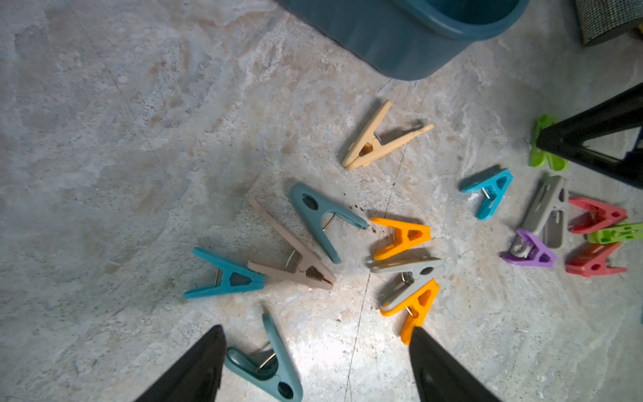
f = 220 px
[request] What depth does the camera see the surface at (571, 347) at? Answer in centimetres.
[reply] 20cm
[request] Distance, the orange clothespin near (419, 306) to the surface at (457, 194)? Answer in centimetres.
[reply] 9cm
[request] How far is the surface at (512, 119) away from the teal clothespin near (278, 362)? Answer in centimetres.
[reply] 27cm
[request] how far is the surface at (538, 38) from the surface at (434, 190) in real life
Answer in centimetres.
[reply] 18cm
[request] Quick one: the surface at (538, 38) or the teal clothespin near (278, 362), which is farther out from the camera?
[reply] the surface at (538, 38)
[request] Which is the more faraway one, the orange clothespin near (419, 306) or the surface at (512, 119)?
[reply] the surface at (512, 119)
